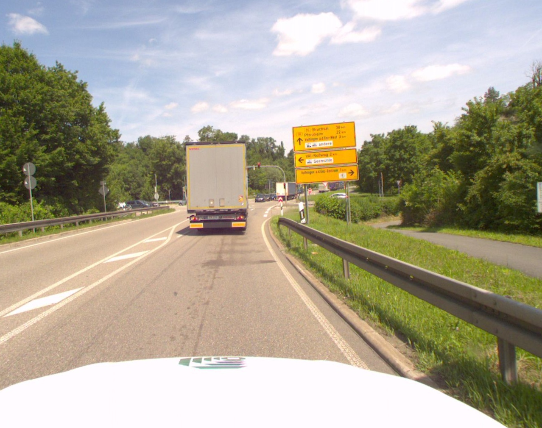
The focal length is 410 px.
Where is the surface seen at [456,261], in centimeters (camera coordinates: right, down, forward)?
(370, 95, 924)

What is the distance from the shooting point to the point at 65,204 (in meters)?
24.6

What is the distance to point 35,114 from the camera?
840 inches

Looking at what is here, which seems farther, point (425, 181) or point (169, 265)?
point (425, 181)

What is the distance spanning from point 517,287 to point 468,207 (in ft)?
53.6

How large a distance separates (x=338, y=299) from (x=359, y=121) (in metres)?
16.1

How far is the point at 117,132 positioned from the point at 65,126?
5009 millimetres

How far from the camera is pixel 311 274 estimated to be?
26.4ft

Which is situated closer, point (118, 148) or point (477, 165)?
point (477, 165)

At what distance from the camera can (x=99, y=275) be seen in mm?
8145

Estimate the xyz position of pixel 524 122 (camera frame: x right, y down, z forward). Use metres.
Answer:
(11.57, -4.27, 21.36)

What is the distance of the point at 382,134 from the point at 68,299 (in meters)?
83.3

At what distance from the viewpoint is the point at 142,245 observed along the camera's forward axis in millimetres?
13742

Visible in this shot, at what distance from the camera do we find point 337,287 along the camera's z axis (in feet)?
21.6

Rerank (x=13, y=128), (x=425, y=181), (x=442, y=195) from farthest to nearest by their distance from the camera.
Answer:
(x=425, y=181), (x=442, y=195), (x=13, y=128)

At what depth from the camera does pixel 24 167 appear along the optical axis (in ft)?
67.0

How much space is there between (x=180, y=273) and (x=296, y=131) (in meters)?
13.8

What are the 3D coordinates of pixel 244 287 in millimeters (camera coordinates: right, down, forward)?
(-517, 1258, 7238)

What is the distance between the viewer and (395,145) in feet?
272

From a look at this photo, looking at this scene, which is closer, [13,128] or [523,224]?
[523,224]

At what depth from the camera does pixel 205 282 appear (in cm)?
755

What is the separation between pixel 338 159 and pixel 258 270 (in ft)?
42.6

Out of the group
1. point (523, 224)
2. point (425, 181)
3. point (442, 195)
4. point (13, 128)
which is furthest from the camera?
point (425, 181)
